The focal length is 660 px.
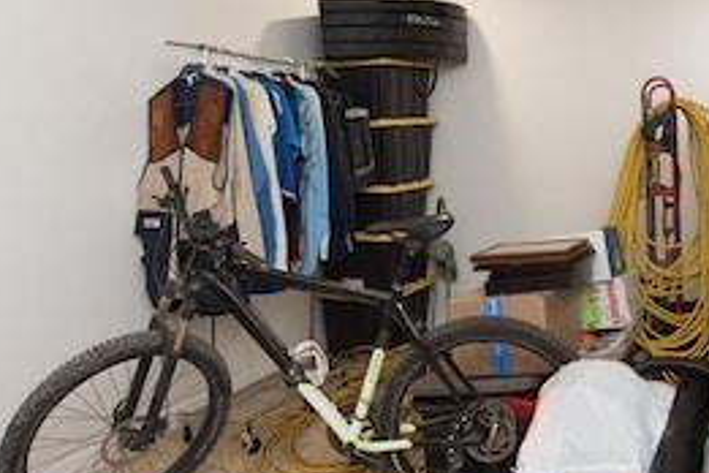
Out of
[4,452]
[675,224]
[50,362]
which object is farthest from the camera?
[675,224]

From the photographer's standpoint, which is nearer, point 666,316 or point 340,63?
point 666,316

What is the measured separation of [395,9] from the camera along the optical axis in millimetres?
3266

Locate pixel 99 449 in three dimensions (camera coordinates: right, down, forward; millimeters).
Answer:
(-832, 689, 2495)

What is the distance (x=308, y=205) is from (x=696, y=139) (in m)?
1.86

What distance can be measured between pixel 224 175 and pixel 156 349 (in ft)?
2.29

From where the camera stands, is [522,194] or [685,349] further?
[522,194]

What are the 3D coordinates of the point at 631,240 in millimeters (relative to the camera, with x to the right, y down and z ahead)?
(1381, 8, 3112)

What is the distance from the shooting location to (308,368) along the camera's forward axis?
7.47ft

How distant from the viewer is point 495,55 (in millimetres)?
3795

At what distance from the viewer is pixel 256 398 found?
325 cm

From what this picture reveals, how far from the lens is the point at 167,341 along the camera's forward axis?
2.19m

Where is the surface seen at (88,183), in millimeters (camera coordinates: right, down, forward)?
(-934, -218, 2512)

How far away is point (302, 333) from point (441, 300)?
0.88 m

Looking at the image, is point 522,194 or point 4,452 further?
point 522,194

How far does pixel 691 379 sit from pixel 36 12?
247 centimetres

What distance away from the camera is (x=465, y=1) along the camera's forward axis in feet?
12.6

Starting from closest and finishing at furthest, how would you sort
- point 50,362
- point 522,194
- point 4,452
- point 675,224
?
point 4,452 < point 50,362 < point 675,224 < point 522,194

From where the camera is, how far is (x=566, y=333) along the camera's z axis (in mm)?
2744

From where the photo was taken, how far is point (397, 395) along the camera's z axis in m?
2.15

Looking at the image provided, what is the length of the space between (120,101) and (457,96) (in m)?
2.07

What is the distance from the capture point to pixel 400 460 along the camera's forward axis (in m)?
2.18

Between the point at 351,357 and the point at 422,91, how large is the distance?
1.50 meters
